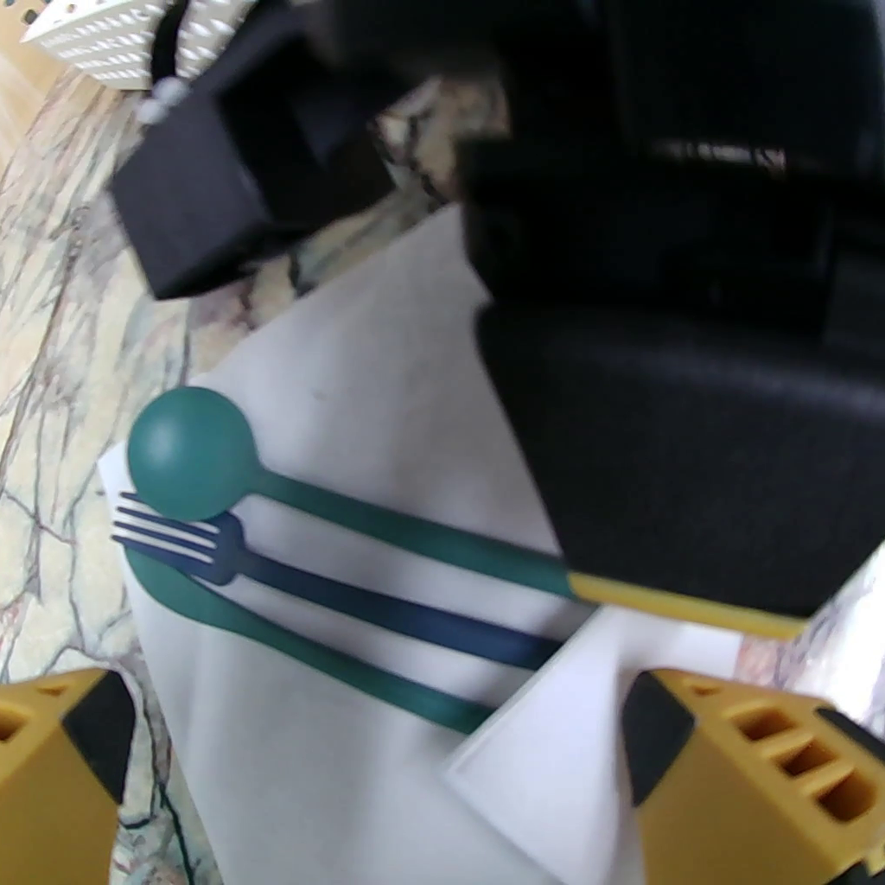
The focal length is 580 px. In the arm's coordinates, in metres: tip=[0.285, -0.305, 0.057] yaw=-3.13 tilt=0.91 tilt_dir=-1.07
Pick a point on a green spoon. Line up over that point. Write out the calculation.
Green spoon: pixel (194, 462)
Spot straight below the gripper: (445, 663)
Error right in the image ≈ -0.065 m
Error up in the image ≈ 0.053 m
Image right, in the arm's axes = (cos(yaw), sin(yaw)) = (cos(-3.13), sin(-3.13)) = (-1.000, -0.012)
Image up, in the arm's axes = (-sin(yaw), cos(yaw)) = (0.012, -1.000)
Move = error right · image right + error up · image up = -0.065 · (-1.000, -0.012) + 0.053 · (0.012, -1.000) = (0.066, -0.052) m
Goal = tip + move = (0.285, -0.305) + (0.066, -0.052) = (0.351, -0.357) m
Length of the move = √(0.066² + (-0.052)²) = 0.084 m
Lined up before the move (within 0.02 m)? 0.084 ≥ 0.02, so no
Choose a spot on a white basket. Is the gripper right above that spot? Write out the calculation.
White basket: pixel (102, 38)
Spot straight below the gripper: (445, 663)
Error right in the image ≈ -0.133 m
Error up in the image ≈ 0.263 m
Image right, in the arm's axes = (cos(yaw), sin(yaw)) = (cos(-3.13), sin(-3.13)) = (-1.000, -0.012)
Image up, in the arm's axes = (-sin(yaw), cos(yaw)) = (0.012, -1.000)
Move = error right · image right + error up · image up = -0.133 · (-1.000, -0.012) + 0.263 · (0.012, -1.000) = (0.136, -0.261) m
Goal = tip + move = (0.285, -0.305) + (0.136, -0.261) = (0.421, -0.566) m
Length of the move = √(0.136² + (-0.261)²) = 0.294 m
Lined up (within 0.02 m)? 0.294 ≥ 0.02, so no
